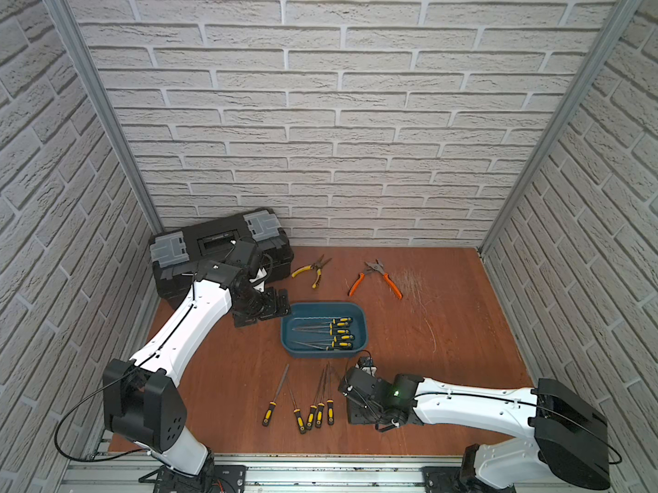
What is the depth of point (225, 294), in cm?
55.9
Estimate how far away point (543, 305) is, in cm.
96.3
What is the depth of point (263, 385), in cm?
90.9
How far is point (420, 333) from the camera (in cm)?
100.8
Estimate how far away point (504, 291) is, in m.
1.165
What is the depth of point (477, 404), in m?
0.503
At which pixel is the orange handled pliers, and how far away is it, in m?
(370, 268), 1.163 m
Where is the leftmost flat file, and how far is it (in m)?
(267, 417), 0.838 m
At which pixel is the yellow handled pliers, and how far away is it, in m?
(318, 264), 1.173 m
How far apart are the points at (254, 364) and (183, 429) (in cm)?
44.6
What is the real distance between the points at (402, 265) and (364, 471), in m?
0.671
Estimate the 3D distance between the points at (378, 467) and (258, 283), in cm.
51.9
